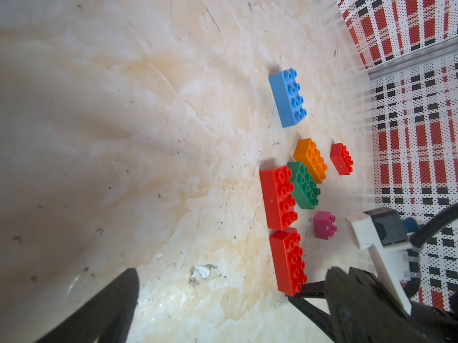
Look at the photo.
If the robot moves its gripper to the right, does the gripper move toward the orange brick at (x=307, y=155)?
Yep.
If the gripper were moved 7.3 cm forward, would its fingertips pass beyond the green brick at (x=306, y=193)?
Nope.
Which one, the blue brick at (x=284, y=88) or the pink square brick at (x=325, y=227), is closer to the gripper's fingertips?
The blue brick.
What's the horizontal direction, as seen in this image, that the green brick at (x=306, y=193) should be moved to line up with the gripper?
Left.
